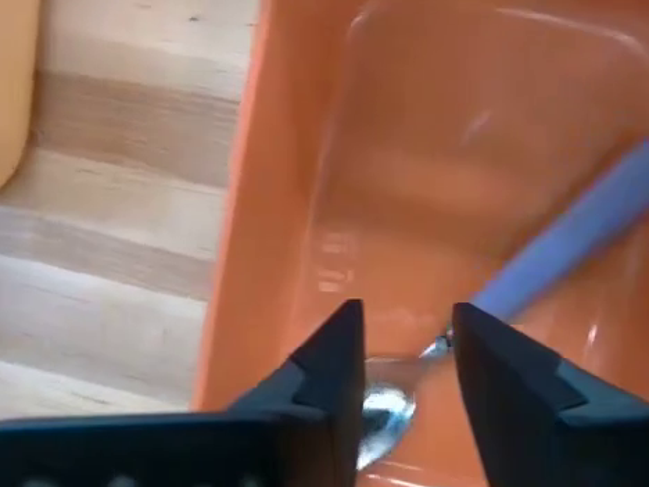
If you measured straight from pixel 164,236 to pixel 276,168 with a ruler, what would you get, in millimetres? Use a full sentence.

The distance from pixel 164,236 to pixel 276,168 is 68 mm.

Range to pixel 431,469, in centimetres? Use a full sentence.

From the viewpoint of this photo, pixel 431,469 is 16.9 cm away.

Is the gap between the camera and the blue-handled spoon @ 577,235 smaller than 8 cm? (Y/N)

N

